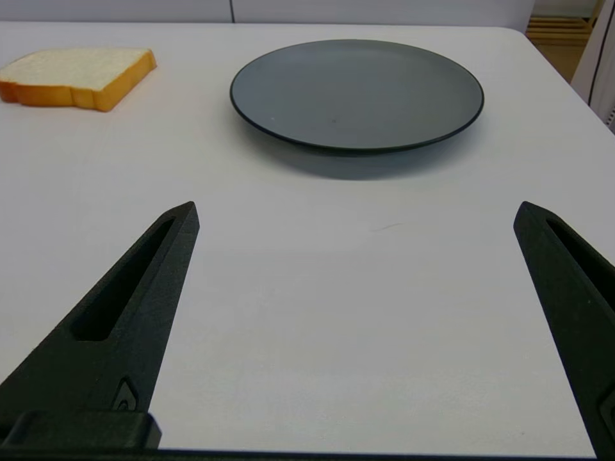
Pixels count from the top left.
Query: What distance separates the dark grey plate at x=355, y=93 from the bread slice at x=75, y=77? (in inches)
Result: 12.0 in
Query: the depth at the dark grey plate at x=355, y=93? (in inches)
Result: About 17.0 in.
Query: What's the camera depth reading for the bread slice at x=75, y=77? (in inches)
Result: The bread slice at x=75, y=77 sits about 16.9 in away.
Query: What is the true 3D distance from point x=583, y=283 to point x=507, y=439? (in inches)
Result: Best guess: 5.8 in.
